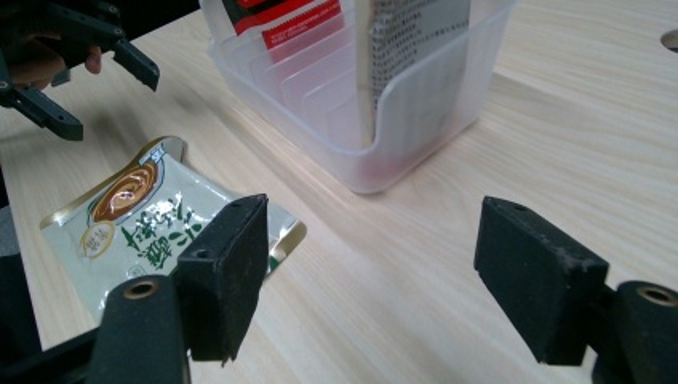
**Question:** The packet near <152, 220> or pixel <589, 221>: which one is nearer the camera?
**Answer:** Pixel <589, 221>.

